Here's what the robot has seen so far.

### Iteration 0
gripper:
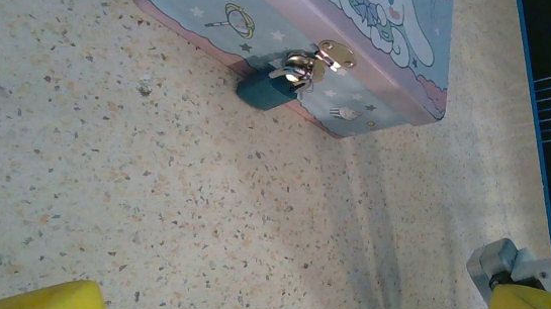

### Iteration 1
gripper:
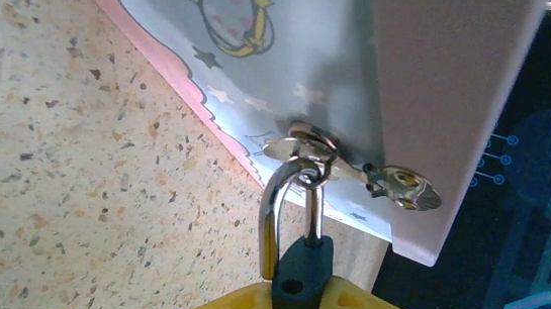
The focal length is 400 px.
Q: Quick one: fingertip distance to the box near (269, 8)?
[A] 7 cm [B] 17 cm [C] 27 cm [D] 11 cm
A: [A]
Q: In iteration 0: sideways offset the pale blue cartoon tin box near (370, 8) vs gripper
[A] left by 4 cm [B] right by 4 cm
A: [B]
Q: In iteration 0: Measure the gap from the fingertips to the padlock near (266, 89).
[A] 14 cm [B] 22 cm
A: [A]
